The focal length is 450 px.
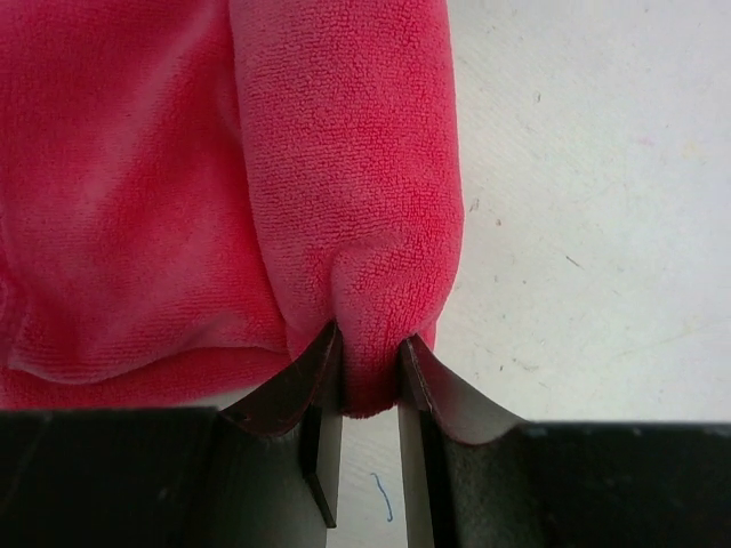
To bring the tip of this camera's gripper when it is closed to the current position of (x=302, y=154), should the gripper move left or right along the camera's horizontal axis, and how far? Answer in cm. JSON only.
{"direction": "left", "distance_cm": 2.0}

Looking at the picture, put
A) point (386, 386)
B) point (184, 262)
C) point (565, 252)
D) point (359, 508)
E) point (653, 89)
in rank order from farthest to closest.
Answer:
point (653, 89)
point (565, 252)
point (359, 508)
point (184, 262)
point (386, 386)

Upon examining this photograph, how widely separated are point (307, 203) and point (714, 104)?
26.8 centimetres

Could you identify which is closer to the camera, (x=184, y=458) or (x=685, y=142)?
(x=184, y=458)

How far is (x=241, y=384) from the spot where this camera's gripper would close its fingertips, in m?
0.053

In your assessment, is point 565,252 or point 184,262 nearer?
point 184,262

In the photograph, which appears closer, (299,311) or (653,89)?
(299,311)

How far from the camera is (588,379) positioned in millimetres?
231

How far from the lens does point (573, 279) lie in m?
0.227

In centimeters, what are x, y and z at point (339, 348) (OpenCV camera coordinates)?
(-1.0, 2.0, 13.1)

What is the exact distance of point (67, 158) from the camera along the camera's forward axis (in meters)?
0.142

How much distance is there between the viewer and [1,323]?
134 mm

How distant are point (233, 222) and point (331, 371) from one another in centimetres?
7.6

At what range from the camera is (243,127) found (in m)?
0.145

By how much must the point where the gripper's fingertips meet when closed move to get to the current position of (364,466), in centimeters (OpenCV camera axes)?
(-0.3, 6.0, 3.9)

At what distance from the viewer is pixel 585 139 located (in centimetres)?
22.8

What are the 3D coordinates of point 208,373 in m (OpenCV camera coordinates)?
(-0.060, 0.033, 0.161)

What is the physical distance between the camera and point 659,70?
247mm

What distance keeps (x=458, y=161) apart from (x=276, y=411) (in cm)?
10.3

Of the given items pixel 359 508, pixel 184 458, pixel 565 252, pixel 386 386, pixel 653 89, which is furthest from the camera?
pixel 653 89

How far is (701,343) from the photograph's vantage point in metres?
0.261

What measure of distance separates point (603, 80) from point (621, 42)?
0.025 meters

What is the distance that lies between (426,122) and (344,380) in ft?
0.269

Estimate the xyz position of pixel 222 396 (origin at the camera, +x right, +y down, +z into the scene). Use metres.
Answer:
(-0.056, 0.042, 0.163)

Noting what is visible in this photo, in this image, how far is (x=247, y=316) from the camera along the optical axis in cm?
15.5

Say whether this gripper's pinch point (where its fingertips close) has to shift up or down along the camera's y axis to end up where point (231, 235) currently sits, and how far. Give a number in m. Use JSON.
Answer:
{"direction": "up", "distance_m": 0.034}

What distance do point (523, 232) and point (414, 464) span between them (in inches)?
5.70
